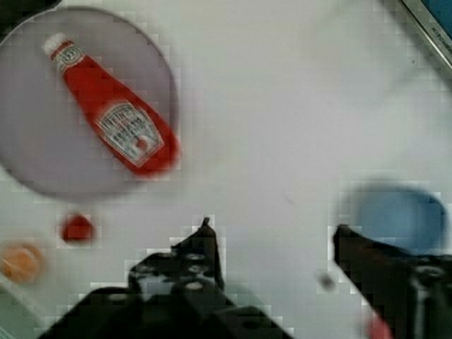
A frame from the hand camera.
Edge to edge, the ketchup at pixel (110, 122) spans 2.4 inches.
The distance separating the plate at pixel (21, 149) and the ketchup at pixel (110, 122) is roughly 4.8 inches.
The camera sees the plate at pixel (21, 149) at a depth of 21.6 inches.
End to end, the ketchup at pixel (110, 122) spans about 8.5 inches.
